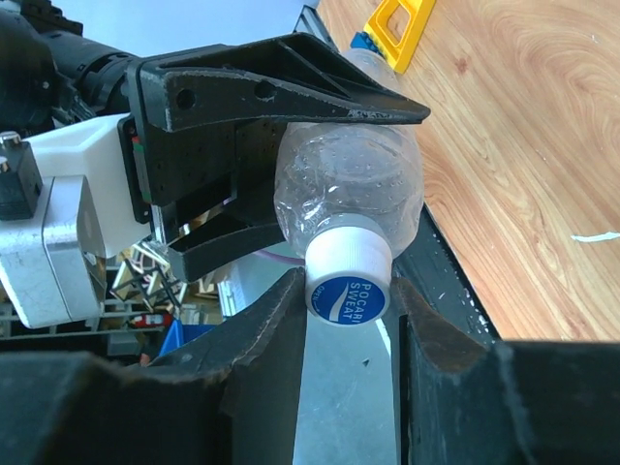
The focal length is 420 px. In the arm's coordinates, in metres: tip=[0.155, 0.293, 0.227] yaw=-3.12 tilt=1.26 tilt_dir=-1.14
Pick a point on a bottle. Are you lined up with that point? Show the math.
Bottle: at (348, 199)
Going straight down, the gripper lands at: (608, 289)
Error right in the picture ≈ -0.004 m
Error up in the picture ≈ 0.031 m
Picture right, in the arm's axes = (cos(yaw), sin(yaw)) = (cos(-3.12), sin(-3.12)) = (-1.000, -0.022)
Picture up, in the arm's axes = (-sin(yaw), cos(yaw)) = (0.022, -1.000)
Move = error right × picture right + error up × picture up = -0.004 × (-1.000, -0.022) + 0.031 × (0.022, -1.000) = (0.005, -0.031) m
Target = tip + move = (0.155, 0.293) + (0.005, -0.031) = (0.160, 0.262) m
Distance to move = √(0.005² + (-0.031)²) = 0.031 m
Lined up (within 0.02 m)? 0.031 ≥ 0.02, so no
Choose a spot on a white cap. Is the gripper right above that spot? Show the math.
White cap: at (348, 256)
Going straight down, the gripper lands at: (608, 289)
Error right in the picture ≈ 0.014 m, ignoring height (the point only appears left of the landing spot because of the viewpoint)
Error up in the picture ≈ 0.007 m
Picture right, in the arm's axes = (cos(yaw), sin(yaw)) = (cos(-3.12), sin(-3.12)) = (-1.000, -0.022)
Picture up, in the arm's axes = (-sin(yaw), cos(yaw)) = (0.022, -1.000)
Move = error right × picture right + error up × picture up = 0.014 × (-1.000, -0.022) + 0.007 × (0.022, -1.000) = (-0.014, -0.007) m
Target = tip + move = (0.155, 0.293) + (-0.014, -0.007) = (0.141, 0.286) m
Distance to move = √((-0.014)² + (-0.007)²) = 0.016 m
Lined up (within 0.02 m)? 0.016 < 0.02, so yes
